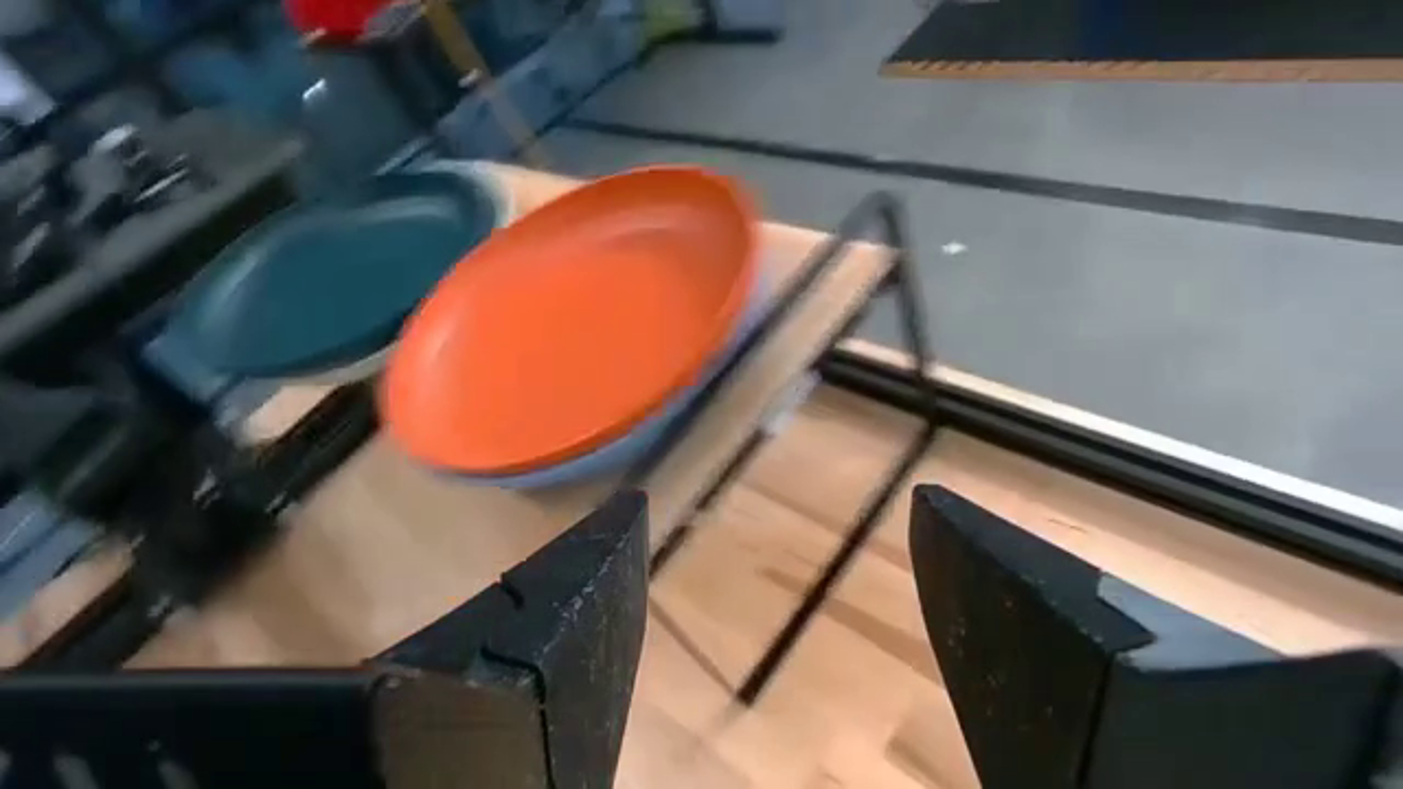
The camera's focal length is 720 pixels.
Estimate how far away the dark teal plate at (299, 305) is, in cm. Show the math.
True size ≈ 19.6 cm
Edge pixels: (194, 349), (496, 198)
Apparent size = √((496 - 194)² + (349 - 198)²) = 338 px
Depth = focal length · true size / apparent size = 720 · 19.6 / 338 = 41.8 cm
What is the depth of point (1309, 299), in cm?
139.4
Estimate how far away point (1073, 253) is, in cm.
167.7
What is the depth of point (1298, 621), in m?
0.316
